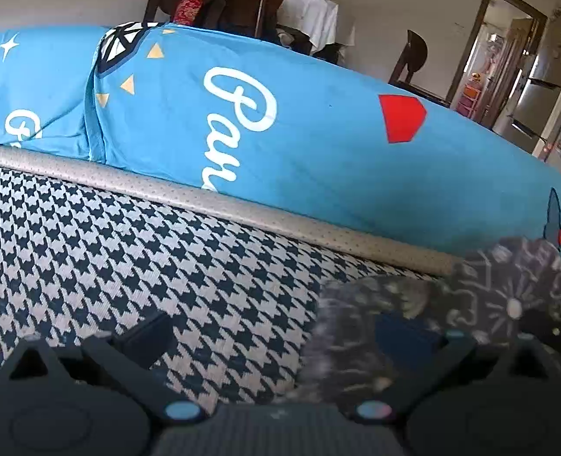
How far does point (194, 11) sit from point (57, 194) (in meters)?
1.207

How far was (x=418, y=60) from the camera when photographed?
6.693ft

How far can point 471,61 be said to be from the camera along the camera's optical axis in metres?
3.010

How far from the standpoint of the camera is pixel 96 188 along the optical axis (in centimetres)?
31.5

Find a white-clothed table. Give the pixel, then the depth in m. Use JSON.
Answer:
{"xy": [310, 13], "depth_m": 1.442}

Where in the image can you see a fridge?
(549,83)

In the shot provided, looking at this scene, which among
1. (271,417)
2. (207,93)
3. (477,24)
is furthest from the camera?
(477,24)

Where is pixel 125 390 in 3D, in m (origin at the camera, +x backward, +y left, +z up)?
(-0.063, 0.037, -0.038)

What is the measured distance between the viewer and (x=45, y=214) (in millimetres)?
264

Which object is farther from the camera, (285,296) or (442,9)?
(442,9)

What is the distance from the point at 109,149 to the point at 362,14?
12.578 feet

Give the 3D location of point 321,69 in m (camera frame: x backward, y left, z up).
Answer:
(-0.313, -0.043, 0.168)

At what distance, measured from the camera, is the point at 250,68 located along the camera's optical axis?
304mm

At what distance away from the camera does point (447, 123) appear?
1.062 feet

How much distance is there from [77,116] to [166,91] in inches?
4.63

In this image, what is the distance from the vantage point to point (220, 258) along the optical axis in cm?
28.2

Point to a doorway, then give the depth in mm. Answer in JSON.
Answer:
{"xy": [497, 48], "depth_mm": 2978}

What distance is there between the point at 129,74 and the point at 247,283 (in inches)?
10.14

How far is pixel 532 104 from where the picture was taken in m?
1.600

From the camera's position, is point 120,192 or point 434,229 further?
point 434,229
